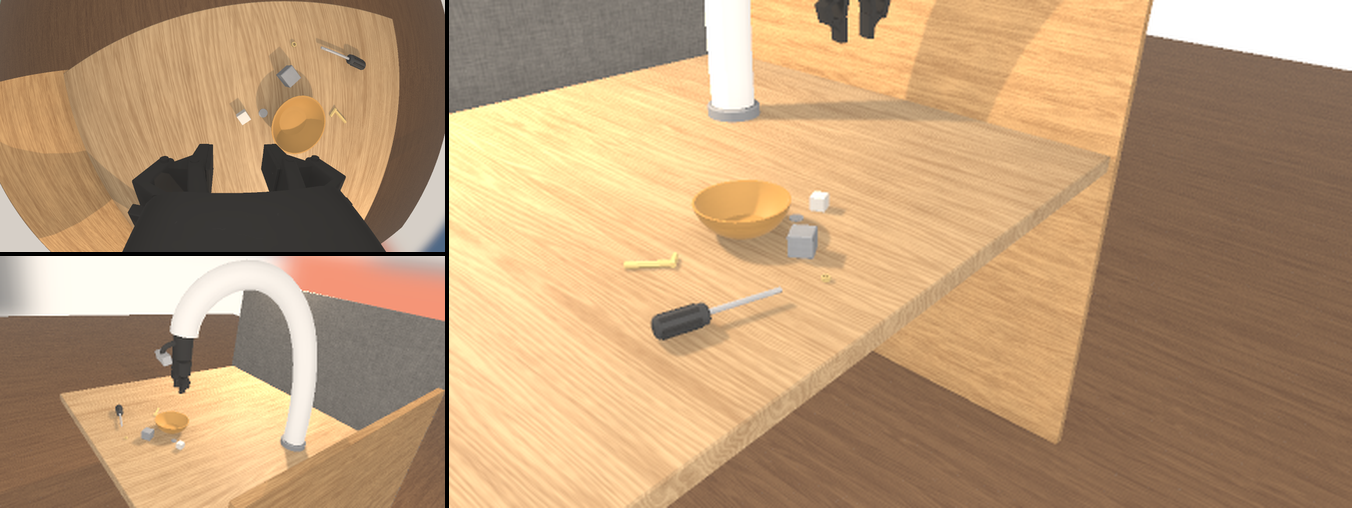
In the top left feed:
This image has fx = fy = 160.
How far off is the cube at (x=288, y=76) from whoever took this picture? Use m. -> Approximately 0.271 metres
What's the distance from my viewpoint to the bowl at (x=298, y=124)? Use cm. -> Approximately 32.7 centimetres
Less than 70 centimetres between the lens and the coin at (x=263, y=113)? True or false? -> True
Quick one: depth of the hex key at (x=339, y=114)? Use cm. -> Approximately 31.5 centimetres
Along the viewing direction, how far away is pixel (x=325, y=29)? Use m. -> Approximately 0.262 metres
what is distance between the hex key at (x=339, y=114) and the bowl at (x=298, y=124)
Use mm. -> Approximately 111 millimetres
